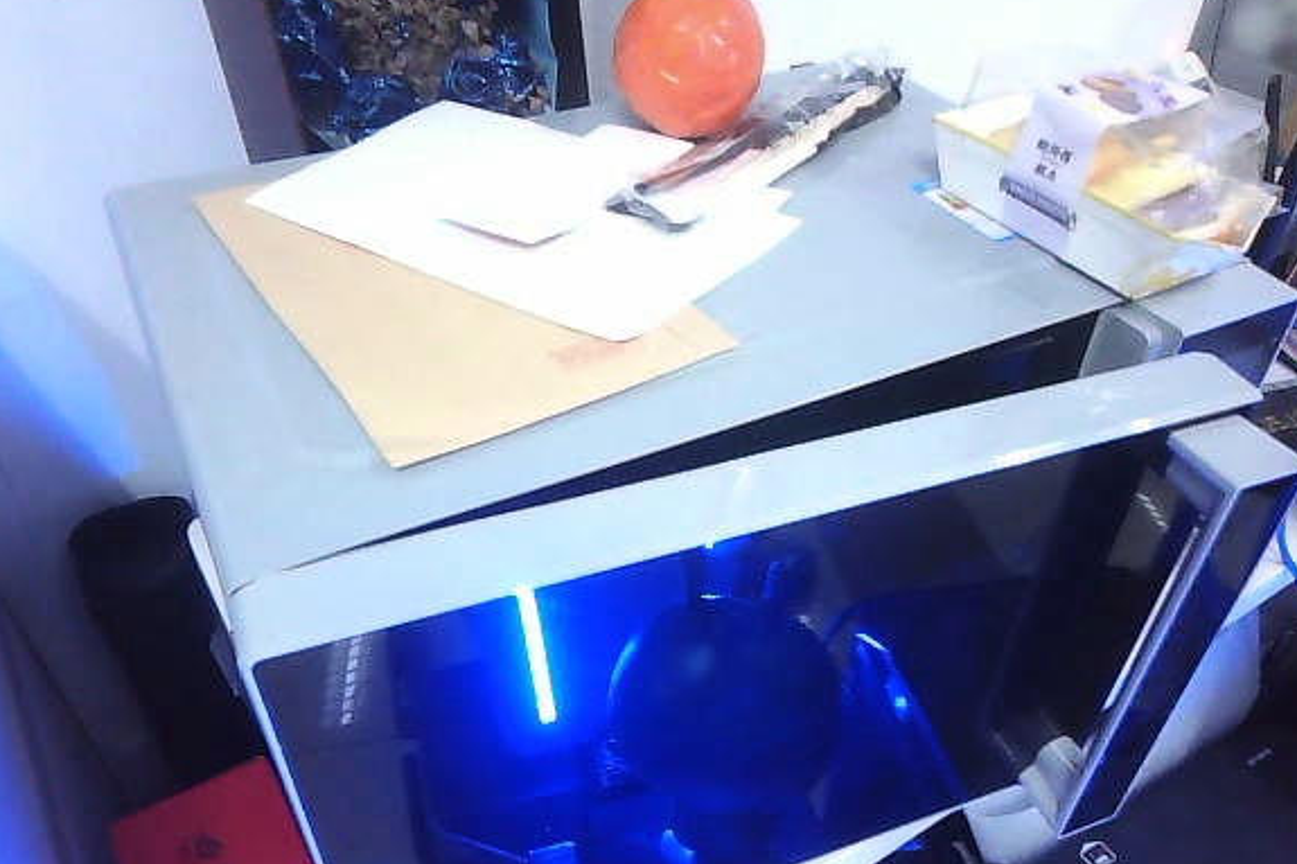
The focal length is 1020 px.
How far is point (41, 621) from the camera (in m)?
0.861
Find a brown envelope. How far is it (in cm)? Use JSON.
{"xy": [440, 366], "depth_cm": 37.4}
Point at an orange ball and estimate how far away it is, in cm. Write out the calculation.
Pixel: (691, 34)
Edges: (614, 53), (763, 53)
Apparent size = 763 - 614 = 149 px
True size ≈ 7.1 cm
Depth = focal length · true size / apparent size = 1020 · 7.1 / 149 = 48.6 cm
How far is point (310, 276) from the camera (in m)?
0.418
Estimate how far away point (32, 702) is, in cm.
77.7
